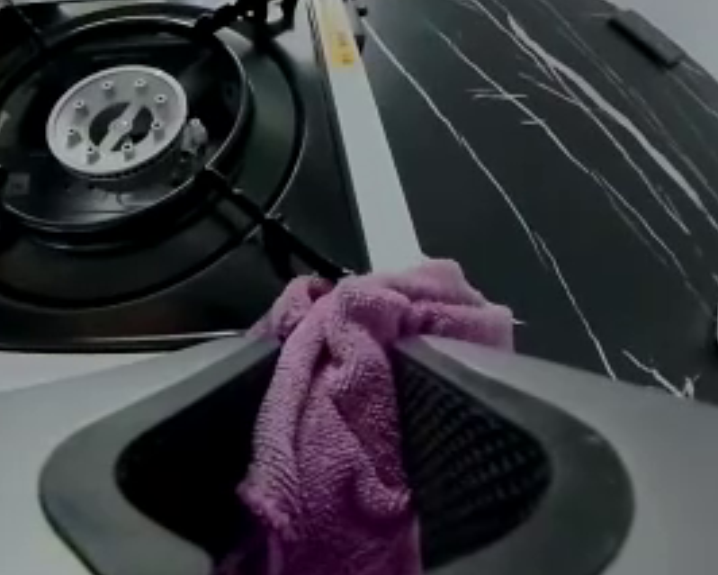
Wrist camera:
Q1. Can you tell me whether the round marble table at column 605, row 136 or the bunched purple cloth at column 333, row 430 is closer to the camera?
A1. bunched purple cloth

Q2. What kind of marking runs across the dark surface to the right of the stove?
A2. White marble-like veins

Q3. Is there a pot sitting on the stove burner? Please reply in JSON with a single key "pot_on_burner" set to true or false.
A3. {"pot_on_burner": false}

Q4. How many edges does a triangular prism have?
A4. A triangular prism has nine edges.

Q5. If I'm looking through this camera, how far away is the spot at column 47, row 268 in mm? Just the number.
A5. 136

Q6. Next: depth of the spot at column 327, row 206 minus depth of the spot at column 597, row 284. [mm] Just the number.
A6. -105

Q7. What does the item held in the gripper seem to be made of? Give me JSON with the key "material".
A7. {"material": "terry-like fabric"}

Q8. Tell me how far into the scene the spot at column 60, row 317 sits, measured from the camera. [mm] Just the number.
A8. 132

